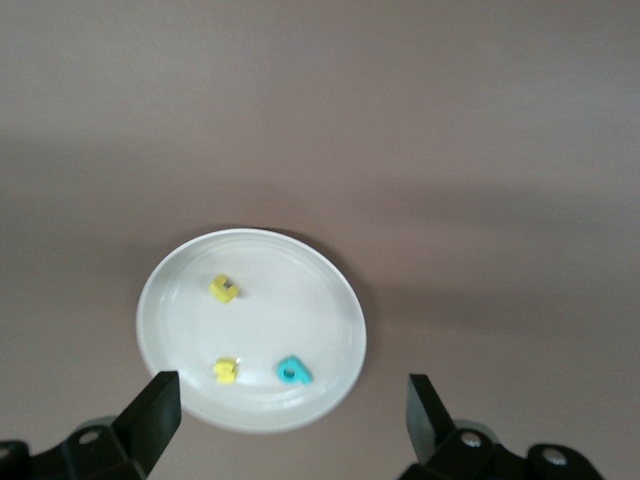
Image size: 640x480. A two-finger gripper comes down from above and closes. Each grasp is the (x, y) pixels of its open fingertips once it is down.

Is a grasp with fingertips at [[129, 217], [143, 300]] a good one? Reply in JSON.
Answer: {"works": false, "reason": "finger_hits_object"}

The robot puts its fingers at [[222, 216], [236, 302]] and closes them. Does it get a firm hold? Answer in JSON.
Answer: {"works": true}

